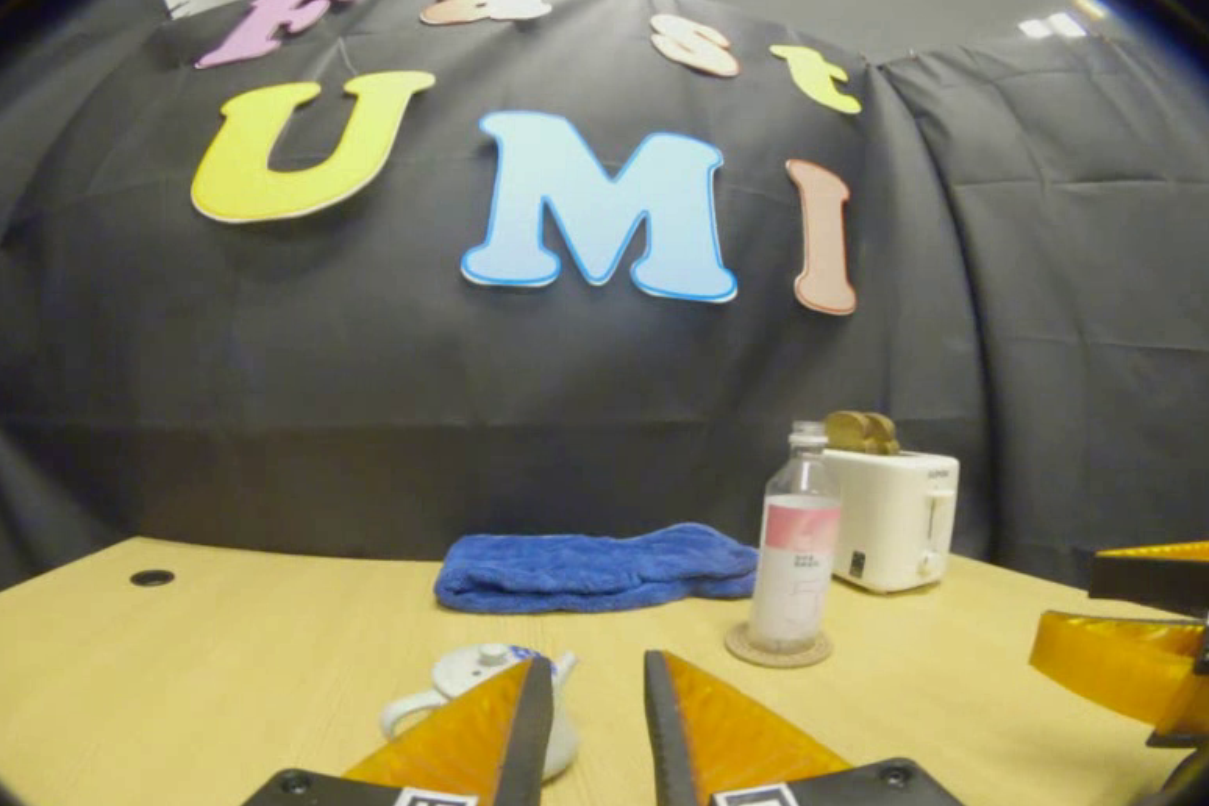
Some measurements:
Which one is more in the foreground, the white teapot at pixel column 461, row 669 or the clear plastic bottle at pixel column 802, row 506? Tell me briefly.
the white teapot
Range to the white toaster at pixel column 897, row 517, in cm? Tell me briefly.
Close to 46.2 centimeters.
